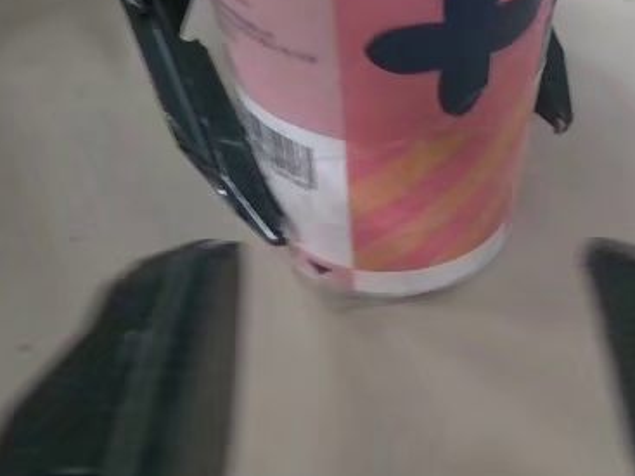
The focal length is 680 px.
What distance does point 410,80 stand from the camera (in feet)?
0.339

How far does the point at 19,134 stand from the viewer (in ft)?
0.625

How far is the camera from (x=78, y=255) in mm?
164

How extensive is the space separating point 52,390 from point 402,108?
67 millimetres

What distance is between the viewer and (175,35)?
0.492 ft

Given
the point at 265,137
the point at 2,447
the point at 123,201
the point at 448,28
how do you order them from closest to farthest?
the point at 2,447 < the point at 448,28 < the point at 265,137 < the point at 123,201

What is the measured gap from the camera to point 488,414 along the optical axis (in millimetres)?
136

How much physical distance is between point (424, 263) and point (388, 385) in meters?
0.026

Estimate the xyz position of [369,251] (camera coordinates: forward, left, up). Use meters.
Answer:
(0.139, -0.011, -0.003)

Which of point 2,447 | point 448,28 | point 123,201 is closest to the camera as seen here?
point 2,447

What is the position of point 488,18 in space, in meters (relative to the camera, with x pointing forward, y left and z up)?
(0.097, -0.025, 0.032)

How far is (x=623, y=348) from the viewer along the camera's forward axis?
0.304 ft

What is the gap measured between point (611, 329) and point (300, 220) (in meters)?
0.065

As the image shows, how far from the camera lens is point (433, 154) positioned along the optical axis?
0.388 ft

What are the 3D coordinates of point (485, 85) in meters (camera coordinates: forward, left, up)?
(0.108, -0.027, 0.025)

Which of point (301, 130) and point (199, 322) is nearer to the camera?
point (199, 322)

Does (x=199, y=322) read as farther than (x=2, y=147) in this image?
No

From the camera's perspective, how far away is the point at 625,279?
0.093 metres

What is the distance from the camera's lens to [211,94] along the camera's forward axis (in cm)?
15.3

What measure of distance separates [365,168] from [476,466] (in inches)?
2.35

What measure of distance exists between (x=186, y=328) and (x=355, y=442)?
0.234 ft

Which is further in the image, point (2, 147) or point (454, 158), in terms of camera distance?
point (2, 147)

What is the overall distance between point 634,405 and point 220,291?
0.185 feet
